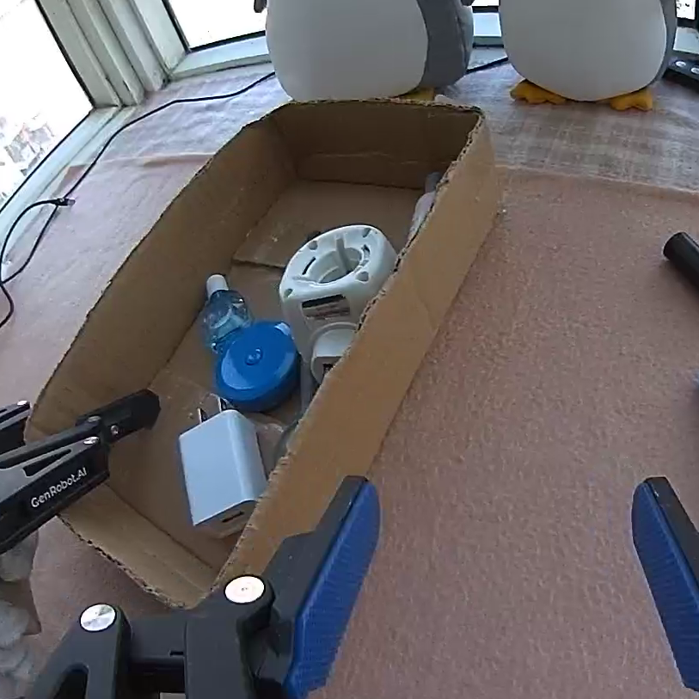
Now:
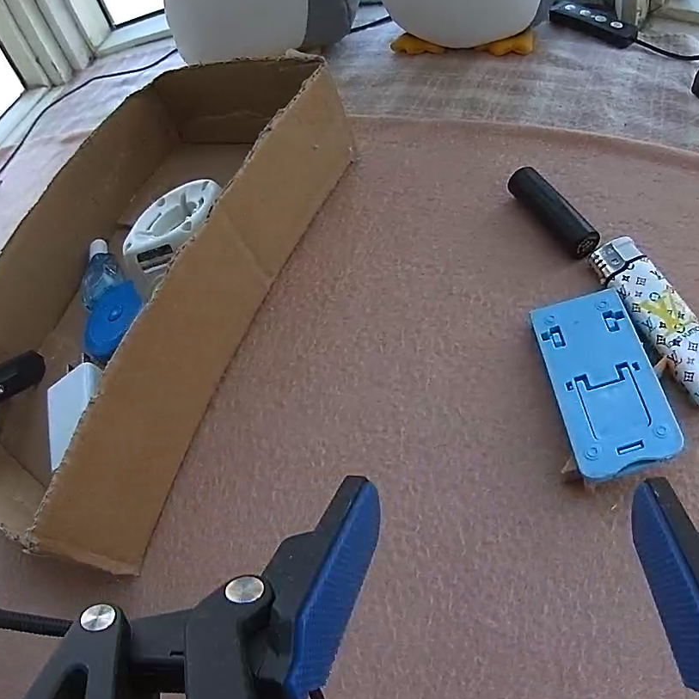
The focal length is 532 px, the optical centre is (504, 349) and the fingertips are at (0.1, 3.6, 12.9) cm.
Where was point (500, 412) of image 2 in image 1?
[680, 467]
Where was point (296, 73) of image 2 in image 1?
[448, 121]
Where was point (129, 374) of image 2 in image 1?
[319, 433]
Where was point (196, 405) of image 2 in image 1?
[365, 460]
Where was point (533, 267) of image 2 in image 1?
[694, 330]
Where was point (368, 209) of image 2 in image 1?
[523, 264]
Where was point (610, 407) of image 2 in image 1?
out of view
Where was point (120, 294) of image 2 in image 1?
[255, 336]
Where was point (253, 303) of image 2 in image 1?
[418, 356]
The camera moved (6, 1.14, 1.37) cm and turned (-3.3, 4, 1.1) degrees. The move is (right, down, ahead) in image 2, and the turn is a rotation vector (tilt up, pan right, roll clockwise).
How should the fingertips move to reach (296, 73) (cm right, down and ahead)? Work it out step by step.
In image 1: (448, 121)
Lens distortion: too large to triangulate
Depth by eye ≈ 24.1 cm
Right of the camera ≈ -11.1 cm
Down from the camera ≈ -14.8 cm
Offset = (right, down, depth) − fingertips = (-11.1, -14.8, 24.1) − (0.1, 3.6, 12.9) = (-11.2, -18.4, 11.2) cm
Would the fingertips close on that exact spot? no
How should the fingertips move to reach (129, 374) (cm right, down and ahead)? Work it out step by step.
In image 1: (319, 433)
Lens distortion: too large to triangulate
Depth by eye ≈ 15.8 cm
Right of the camera ≈ -13.6 cm
Down from the camera ≈ 0.9 cm
Offset = (right, down, depth) − fingertips = (-13.6, 0.9, 15.8) − (0.1, 3.6, 12.9) = (-13.7, -2.7, 2.9) cm
Would the fingertips close on that exact spot? no
